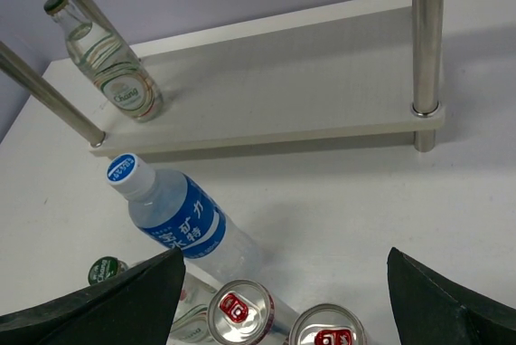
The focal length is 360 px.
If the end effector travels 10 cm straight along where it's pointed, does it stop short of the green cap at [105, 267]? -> nope
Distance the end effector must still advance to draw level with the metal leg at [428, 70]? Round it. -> roughly 24 cm
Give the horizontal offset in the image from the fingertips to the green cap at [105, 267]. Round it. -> left by 14 cm
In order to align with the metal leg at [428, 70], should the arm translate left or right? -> right
